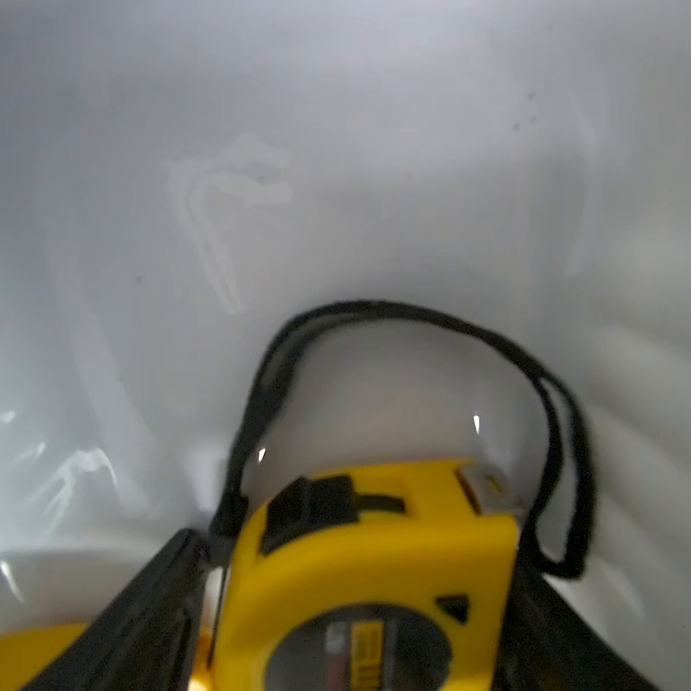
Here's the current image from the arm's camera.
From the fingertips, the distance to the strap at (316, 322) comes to 2 in.
